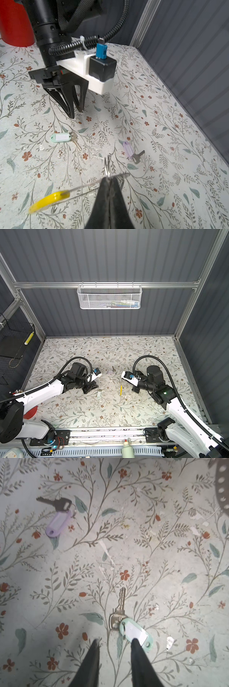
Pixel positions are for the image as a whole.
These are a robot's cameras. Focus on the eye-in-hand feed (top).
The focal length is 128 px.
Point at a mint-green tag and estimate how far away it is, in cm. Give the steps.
Pixel: (60, 137)
Endpoints: (50, 138), (71, 136)
Size in the image = √((71 - 50)² + (138 - 136)²) = 21 px
Actual size ≈ 5.0 cm
Distance from the camera = focal length × actual size / size in the image = 128 × 5.0 / 21 = 30.5 cm
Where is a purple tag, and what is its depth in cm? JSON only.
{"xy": [127, 149], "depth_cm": 35.4}
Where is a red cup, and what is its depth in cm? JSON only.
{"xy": [13, 21], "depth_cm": 41.1}
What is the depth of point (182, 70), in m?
0.603
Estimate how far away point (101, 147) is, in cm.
33.7
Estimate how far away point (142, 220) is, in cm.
27.0
